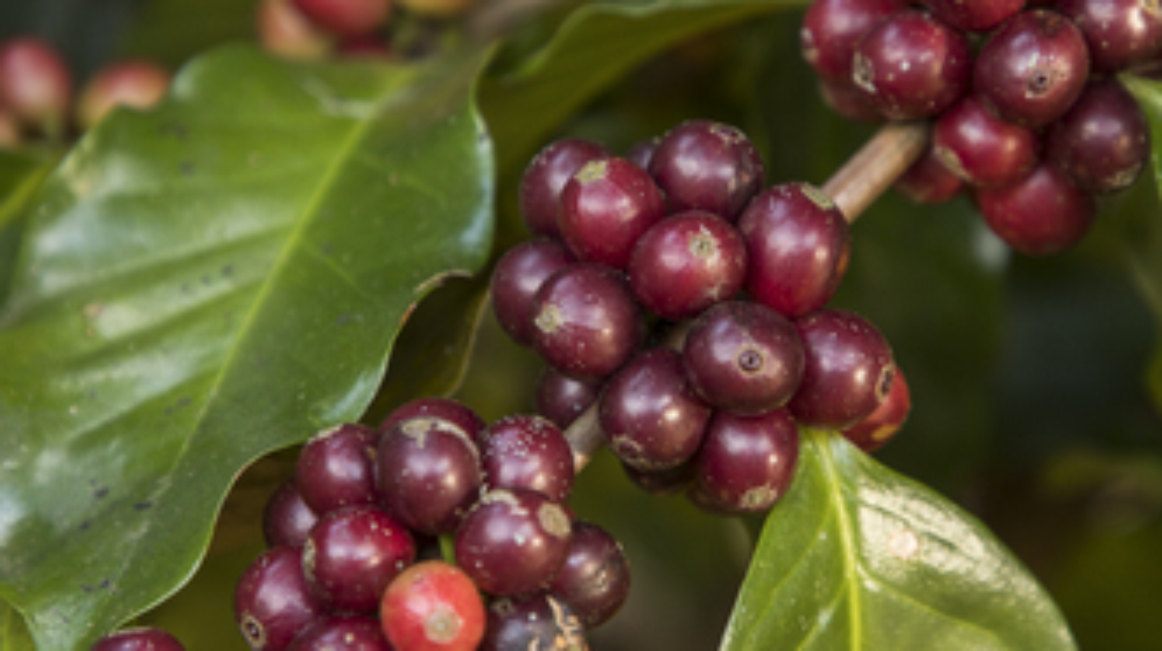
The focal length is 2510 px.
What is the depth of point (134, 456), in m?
0.286
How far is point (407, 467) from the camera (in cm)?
25.7
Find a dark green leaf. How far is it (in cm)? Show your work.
Pixel: (204, 313)
Endpoints: (1, 586), (449, 61)
Apparent size = sqrt((449 - 1)^2 + (586 - 61)^2) = 690 px
Real size ≈ 8.3 cm
Depth = focal length * real size / apparent size = 2510 * 8.3 / 690 = 30.2 cm
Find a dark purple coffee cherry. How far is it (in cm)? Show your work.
Pixel: (796, 250)
Endpoints: (796, 183), (796, 316)
Apparent size = 316 - 183 = 133 px
Real size ≈ 1.4 cm
Depth = focal length * real size / apparent size = 2510 * 1.4 / 133 = 26.4 cm
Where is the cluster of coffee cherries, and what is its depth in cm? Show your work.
Pixel: (694, 313)
Endpoints: (526, 166), (873, 449)
Apparent size = sqrt((873 - 526)^2 + (449 - 166)^2) = 448 px
Real size ≈ 4.8 cm
Depth = focal length * real size / apparent size = 2510 * 4.8 / 448 = 26.9 cm
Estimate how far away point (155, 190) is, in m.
0.316
